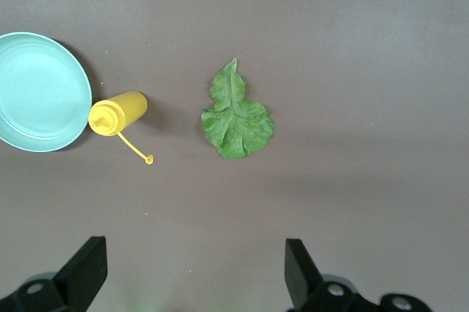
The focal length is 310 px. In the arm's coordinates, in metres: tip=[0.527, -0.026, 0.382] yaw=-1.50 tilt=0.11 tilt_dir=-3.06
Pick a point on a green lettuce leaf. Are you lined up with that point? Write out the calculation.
Green lettuce leaf: pixel (238, 127)
Going straight down, the gripper lands at: (210, 120)
Offset right in the image ≈ 0.049 m
Offset up in the image ≈ -0.013 m
Image right, in the arm's axes = (cos(yaw), sin(yaw)) = (cos(-1.50), sin(-1.50)) = (0.071, -0.997)
Image up, in the arm's axes = (-sin(yaw), cos(yaw)) = (0.997, 0.071)
Move = offset right × image right + offset up × image up = 0.049 × (0.071, -0.997) + (-0.013) × (0.997, 0.071) = (-0.009, -0.050) m
New position = tip + move = (0.527, -0.026) + (-0.009, -0.050) = (0.518, -0.076) m
Length of the move = √((-0.009)² + (-0.050)²) = 0.051 m
Lined up (within 0.02 m)? 0.051 ≥ 0.02, so no
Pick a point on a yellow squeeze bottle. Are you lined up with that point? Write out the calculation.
Yellow squeeze bottle: pixel (110, 115)
Going straight down, the gripper lands at: (210, 120)
Offset right in the image ≈ -0.122 m
Offset up in the image ≈ 0.035 m
Image right, in the arm's axes = (cos(yaw), sin(yaw)) = (cos(-1.50), sin(-1.50)) = (0.071, -0.997)
Image up, in the arm's axes = (-sin(yaw), cos(yaw)) = (0.997, 0.071)
Move = offset right × image right + offset up × image up = -0.122 × (0.071, -0.997) + 0.035 × (0.997, 0.071) = (0.026, 0.124) m
New position = tip + move = (0.527, -0.026) + (0.026, 0.124) = (0.553, 0.098) m
Length of the move = √(0.026² + 0.124²) = 0.127 m
Lined up (within 0.02 m)? 0.127 ≥ 0.02, so no
